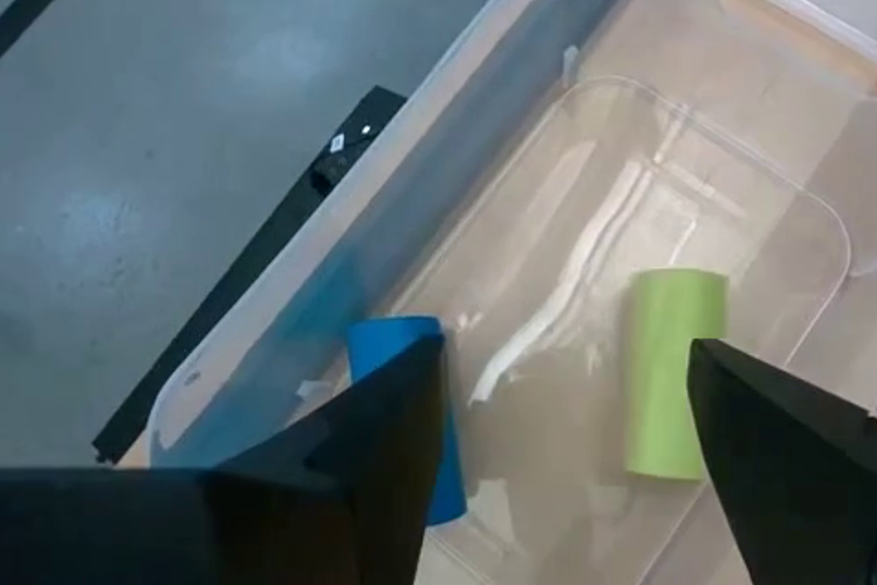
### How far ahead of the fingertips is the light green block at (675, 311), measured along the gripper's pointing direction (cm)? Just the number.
8.0

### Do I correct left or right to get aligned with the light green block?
right

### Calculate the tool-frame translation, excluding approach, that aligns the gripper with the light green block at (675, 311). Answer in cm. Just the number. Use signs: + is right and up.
4.7, -2.6

